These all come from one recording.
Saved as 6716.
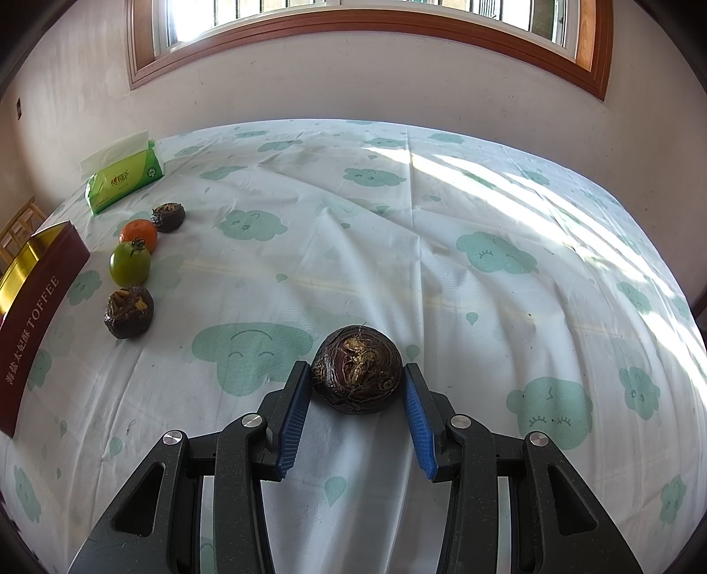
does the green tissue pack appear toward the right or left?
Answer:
Left
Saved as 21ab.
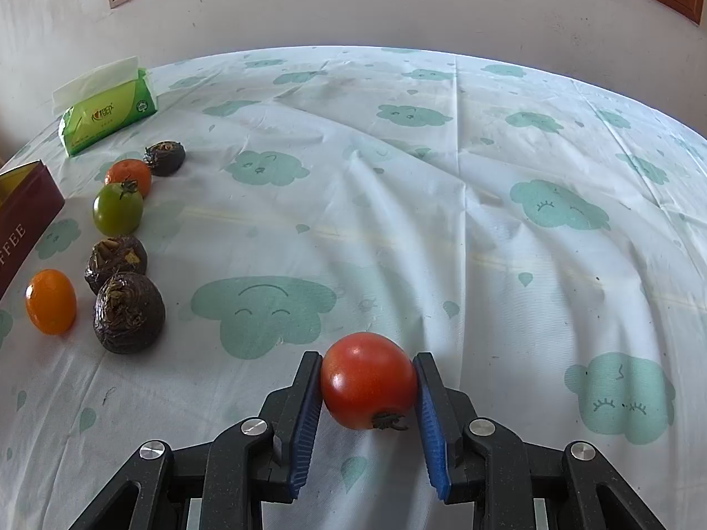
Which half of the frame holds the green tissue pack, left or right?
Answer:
Left
